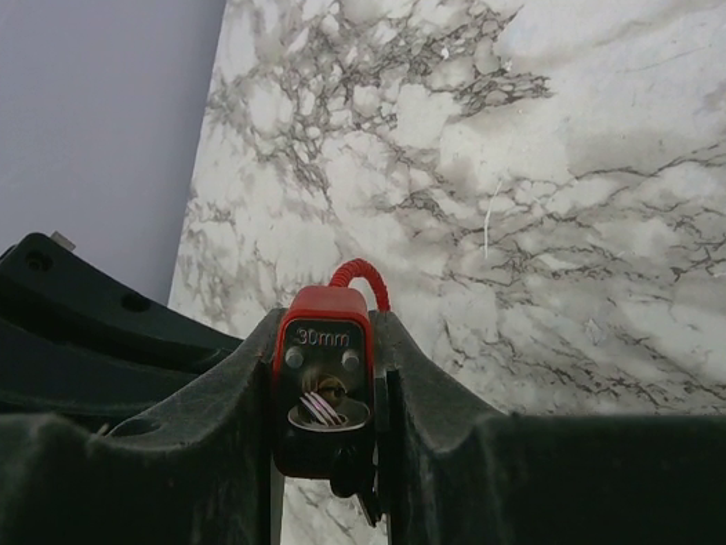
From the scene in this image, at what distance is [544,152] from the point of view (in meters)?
0.265

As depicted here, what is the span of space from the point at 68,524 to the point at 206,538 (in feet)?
0.101

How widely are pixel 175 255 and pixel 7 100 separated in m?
0.282

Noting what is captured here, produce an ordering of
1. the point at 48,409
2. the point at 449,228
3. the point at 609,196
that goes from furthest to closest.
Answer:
1. the point at 449,228
2. the point at 609,196
3. the point at 48,409

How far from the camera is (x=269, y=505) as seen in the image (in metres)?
0.102

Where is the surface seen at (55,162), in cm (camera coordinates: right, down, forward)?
(-38.1, -13.7, 65.9)

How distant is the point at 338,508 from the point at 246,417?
0.328 metres

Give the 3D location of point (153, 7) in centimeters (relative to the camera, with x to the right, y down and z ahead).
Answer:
(-26.3, -33.3, 66.4)

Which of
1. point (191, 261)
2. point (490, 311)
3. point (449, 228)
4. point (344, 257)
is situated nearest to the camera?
point (490, 311)

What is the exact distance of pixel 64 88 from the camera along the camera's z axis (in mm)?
639

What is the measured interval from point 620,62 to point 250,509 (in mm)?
238

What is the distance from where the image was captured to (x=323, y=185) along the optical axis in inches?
17.10

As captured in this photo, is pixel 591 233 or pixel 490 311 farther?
pixel 490 311

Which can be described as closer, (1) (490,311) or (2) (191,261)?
(1) (490,311)

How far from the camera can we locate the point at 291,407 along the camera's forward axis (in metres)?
0.109

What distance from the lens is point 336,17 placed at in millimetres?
444

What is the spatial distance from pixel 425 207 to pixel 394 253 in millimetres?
39

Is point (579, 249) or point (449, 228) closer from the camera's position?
point (579, 249)

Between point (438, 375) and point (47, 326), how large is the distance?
0.131 m

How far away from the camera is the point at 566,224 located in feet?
0.826

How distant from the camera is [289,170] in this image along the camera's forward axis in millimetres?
488

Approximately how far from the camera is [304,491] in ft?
1.377

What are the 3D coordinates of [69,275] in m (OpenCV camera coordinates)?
(-0.095, 0.001, 0.174)
